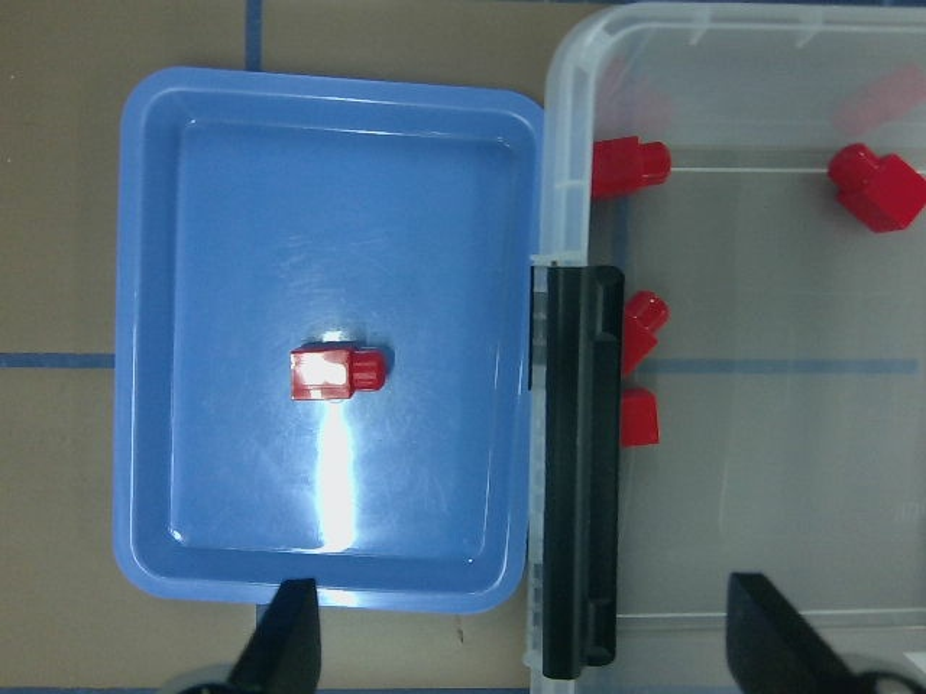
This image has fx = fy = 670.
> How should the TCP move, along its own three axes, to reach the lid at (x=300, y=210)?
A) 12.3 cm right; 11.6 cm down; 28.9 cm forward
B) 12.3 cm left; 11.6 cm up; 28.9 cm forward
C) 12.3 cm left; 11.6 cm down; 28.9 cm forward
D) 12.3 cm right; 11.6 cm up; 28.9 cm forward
B
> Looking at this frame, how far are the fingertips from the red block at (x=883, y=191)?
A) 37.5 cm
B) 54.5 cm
A
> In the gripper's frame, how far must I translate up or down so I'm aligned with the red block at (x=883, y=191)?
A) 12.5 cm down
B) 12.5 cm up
B
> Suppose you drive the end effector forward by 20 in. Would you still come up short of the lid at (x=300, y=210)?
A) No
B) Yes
A
